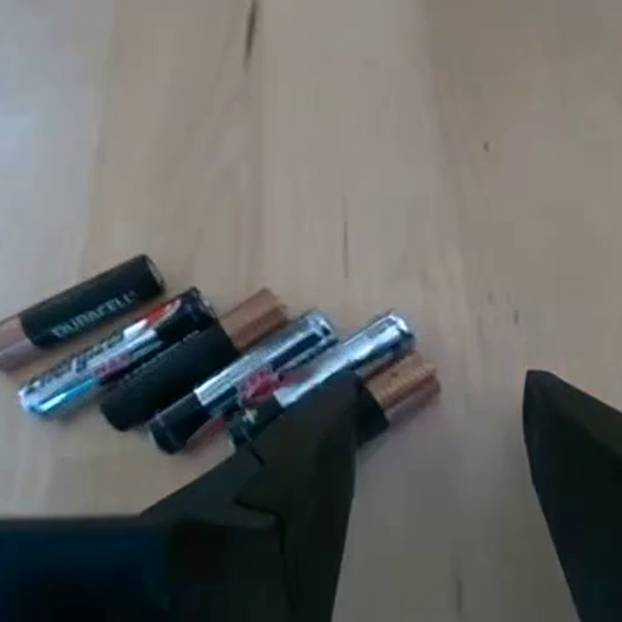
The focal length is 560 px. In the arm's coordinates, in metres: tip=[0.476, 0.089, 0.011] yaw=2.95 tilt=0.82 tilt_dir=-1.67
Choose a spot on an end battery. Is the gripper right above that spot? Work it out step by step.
End battery: pixel (355, 353)
Going straight down, the gripper lands at: (444, 424)
Gap right in the picture ≈ -0.019 m
Gap up in the picture ≈ 0.013 m
Picture right, in the arm's axes = (cos(yaw), sin(yaw)) = (cos(2.95), sin(2.95)) = (-0.982, 0.190)
Picture up, in the arm's axes = (-sin(yaw), cos(yaw)) = (-0.190, -0.982)
Move = gap right × picture right + gap up × picture up = -0.019 × (-0.982, 0.190) + 0.013 × (-0.190, -0.982) = (0.016, -0.016) m
New position = tip + move = (0.476, 0.089) + (0.016, -0.016) = (0.492, 0.073) m
Length of the move = √(0.016² + (-0.016)²) = 0.023 m
Lined up (within 0.02 m)? 0.023 ≥ 0.02, so no
